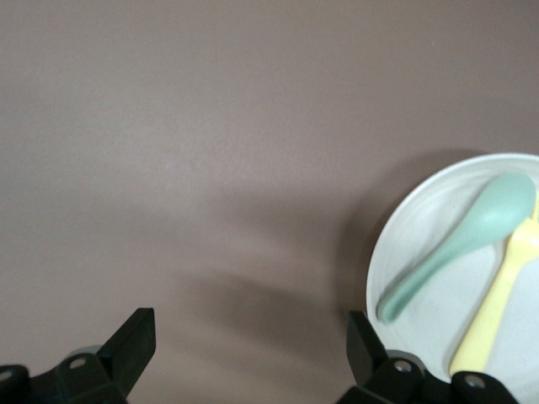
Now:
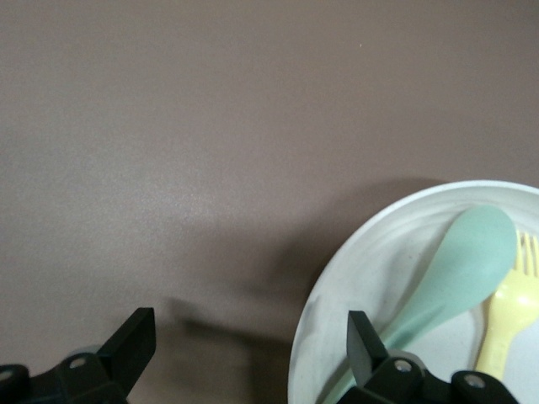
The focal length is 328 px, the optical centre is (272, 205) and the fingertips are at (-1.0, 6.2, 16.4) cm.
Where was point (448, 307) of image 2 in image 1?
[479, 240]
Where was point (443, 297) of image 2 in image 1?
[476, 233]
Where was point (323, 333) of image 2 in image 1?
[388, 254]
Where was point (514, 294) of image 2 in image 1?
[528, 235]
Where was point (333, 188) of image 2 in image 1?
[390, 156]
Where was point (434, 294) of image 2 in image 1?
[469, 231]
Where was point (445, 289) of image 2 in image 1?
[478, 228]
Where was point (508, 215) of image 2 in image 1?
[531, 180]
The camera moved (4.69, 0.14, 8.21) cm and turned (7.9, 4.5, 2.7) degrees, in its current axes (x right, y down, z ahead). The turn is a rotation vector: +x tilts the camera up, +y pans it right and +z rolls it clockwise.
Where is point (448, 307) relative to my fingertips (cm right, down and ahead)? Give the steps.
Match in image 1: (479, 240)
Lens distortion: small
Without the rotation = (479, 240) rotated by (-7.9, -4.5, -2.7) degrees = (451, 275)
Shift in y = 275 − 307 = -32 px
Pixels from centre = 275 − 205 = 70 px
Depth = (focal length × move down − pixels from centre × move ahead) ÷ shift = (328 × 0.14 − 70 × 8.21) ÷ (-32) = (45.92 − 574.7) ÷ (-32) = -528.78 ÷ (-32) = 16.5 cm
Right of the camera ≈ 9.0 cm
Down from the camera ≈ 5.2 cm
From the fingertips = (right, down, depth) − fingertips = (9.0, 5.2, 16.5) − (-1.0, 6.2, 16.4) = (10.0, -1.0, 0.1) cm
Would closing now pinch that exact spot? no
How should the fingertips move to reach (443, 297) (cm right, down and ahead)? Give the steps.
Match in image 1: (476, 233)
Lens distortion: small
Without the rotation = (476, 233) rotated by (-7.9, -4.5, -2.7) degrees = (447, 268)
Shift in y = 268 − 297 = -29 px
Pixels from centre = 268 − 205 = 63 px
Depth = (focal length × move down − pixels from centre × move ahead) ÷ shift = (328 × 0.14 − 63 × 8.21) ÷ (-29) = (45.92 − 517.23) ÷ (-29) = -471.31 ÷ (-29) = 16.3 cm
Right of the camera ≈ 8.7 cm
Down from the camera ≈ 4.6 cm
From the fingertips = (right, down, depth) − fingertips = (8.7, 4.6, 16.3) − (-1.0, 6.2, 16.4) = (9.7, -1.6, -0.1) cm
Would closing now pinch that exact spot? no
